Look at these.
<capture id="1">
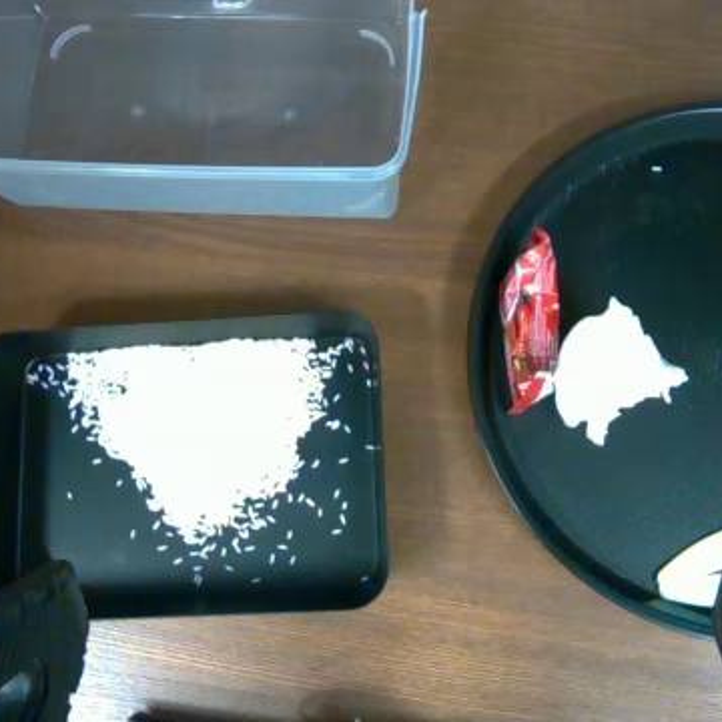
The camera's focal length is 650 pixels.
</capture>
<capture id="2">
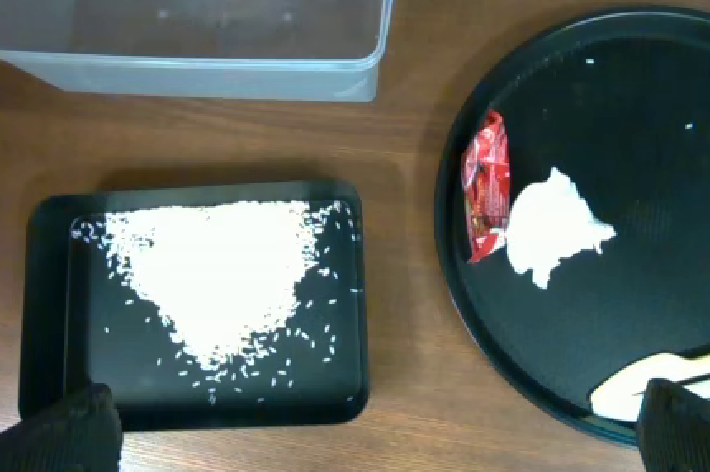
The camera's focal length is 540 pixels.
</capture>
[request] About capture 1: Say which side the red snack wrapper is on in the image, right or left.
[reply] right
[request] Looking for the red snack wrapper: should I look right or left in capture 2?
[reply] right
